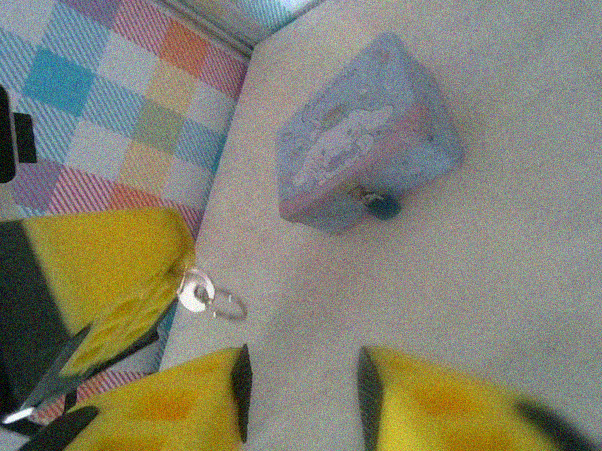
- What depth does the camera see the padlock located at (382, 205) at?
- Close to 0.353 metres.
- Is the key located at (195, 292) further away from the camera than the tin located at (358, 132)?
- No.
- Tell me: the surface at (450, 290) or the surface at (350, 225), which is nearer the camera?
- I'd say the surface at (450, 290).
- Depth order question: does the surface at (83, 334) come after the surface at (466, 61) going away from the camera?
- No.
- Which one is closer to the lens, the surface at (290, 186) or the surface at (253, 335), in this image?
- The surface at (290, 186), I think.
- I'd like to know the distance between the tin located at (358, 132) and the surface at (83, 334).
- 0.282 metres
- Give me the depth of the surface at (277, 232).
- Roughly 0.518 metres.
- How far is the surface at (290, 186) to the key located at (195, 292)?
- 0.276 metres or so.
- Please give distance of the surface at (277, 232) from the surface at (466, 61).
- Roughly 0.302 metres.
